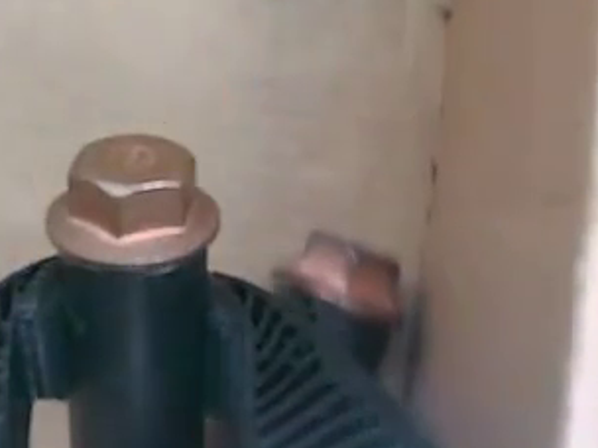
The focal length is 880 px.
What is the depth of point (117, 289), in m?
0.106
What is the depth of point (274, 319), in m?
0.112
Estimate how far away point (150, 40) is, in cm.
16.3
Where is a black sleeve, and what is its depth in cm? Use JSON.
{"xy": [130, 392], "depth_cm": 11.3}
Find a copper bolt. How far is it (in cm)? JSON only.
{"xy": [134, 203], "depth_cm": 10.5}
